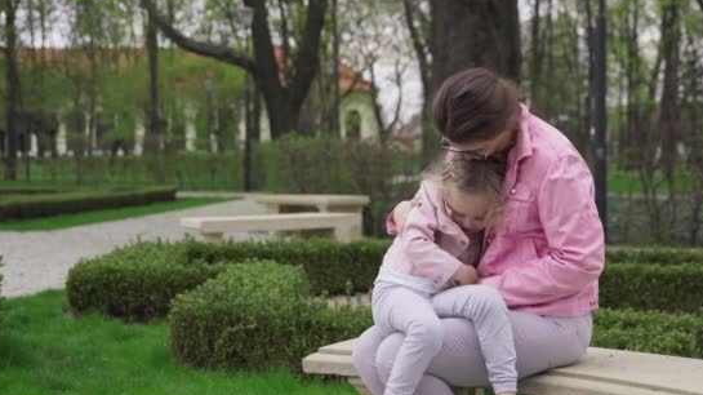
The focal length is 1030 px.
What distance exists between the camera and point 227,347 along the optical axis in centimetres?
590

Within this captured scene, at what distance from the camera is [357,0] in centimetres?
4114

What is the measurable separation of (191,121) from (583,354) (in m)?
57.1

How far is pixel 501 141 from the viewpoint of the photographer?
3166mm

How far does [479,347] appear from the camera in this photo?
10.4 ft

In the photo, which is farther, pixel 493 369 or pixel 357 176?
pixel 357 176

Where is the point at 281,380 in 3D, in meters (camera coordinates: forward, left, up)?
(5.53, 0.37, -0.98)

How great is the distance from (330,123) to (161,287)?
37.4m

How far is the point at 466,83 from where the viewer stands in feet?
10.1

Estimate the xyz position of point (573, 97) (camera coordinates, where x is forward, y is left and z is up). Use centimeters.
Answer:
(4884, -1050, 473)

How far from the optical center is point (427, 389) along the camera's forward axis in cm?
316

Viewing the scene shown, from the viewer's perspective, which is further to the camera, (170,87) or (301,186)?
(170,87)

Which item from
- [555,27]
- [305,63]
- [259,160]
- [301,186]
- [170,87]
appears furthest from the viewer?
[170,87]

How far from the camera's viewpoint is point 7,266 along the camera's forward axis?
12187 millimetres

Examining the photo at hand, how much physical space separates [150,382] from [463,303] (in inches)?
118

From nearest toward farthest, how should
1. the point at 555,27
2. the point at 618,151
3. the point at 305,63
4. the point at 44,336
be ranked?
the point at 44,336, the point at 618,151, the point at 305,63, the point at 555,27

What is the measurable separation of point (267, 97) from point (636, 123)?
35.3 ft

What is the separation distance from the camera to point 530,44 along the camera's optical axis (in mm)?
39115

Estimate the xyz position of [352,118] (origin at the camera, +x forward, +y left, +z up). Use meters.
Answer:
(59.36, -0.07, 4.56)

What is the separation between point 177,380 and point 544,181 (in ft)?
10.5

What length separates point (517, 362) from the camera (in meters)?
3.18

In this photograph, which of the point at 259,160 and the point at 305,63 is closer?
the point at 305,63

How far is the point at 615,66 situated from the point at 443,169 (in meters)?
49.1
